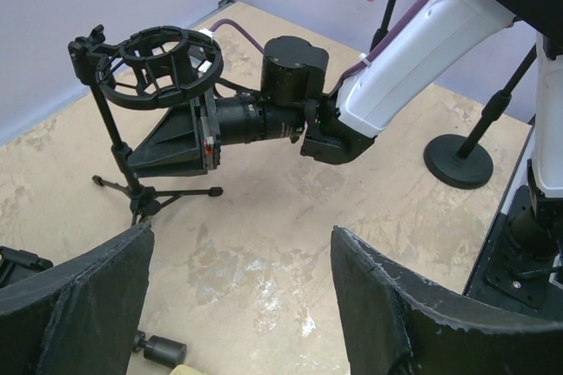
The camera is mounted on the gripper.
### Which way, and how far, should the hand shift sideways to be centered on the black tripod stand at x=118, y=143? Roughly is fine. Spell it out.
Left: one hundred forty-seven millimetres

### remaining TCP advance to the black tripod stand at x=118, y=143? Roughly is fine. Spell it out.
Two hundred eleven millimetres

